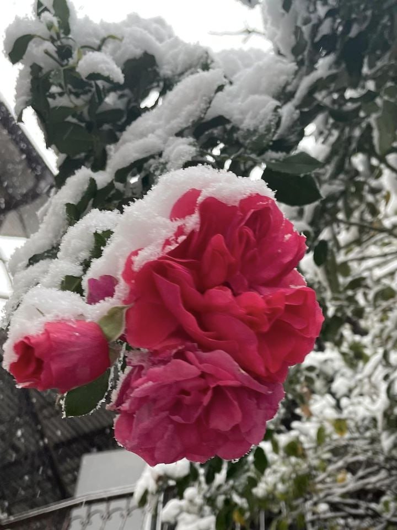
> How long do you think the closed rose bud is?
~1.9 inches
> How wide is the rose cluster where the fingers would close on it?
~4.4 inches
> Judging by the image, how wide do you think the pink rose at (229, 289) is?
~3.9 inches
> the depth at the closed rose bud?
~11.2 inches
> With the gripper opened to 0.8 inches, will the closed rose bud fit between the fingers? Return a boolean.
false
> How far from the rose cluster at (191, 325) is the pink rose at (229, 289)?
~1.0 inches
